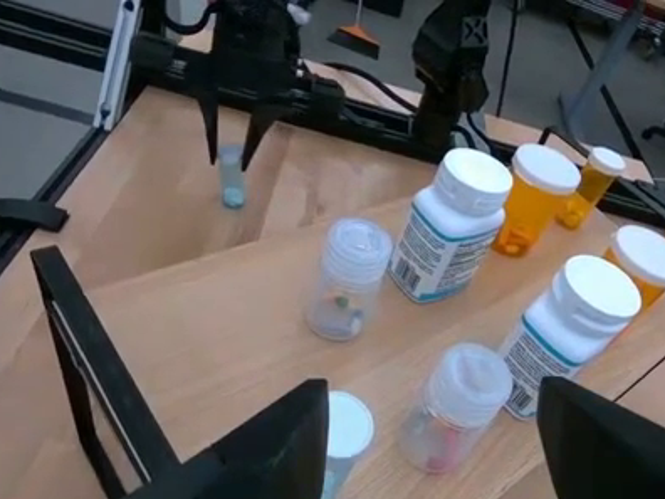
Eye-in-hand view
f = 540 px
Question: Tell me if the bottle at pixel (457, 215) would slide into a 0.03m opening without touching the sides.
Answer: No

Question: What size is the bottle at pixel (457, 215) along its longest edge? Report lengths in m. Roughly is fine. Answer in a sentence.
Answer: The actual length of the bottle at pixel (457, 215) is close to 0.09m.

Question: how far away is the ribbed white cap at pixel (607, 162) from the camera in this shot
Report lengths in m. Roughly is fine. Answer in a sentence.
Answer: Relative to the camera, the ribbed white cap at pixel (607, 162) sits at a depth of 0.39m.

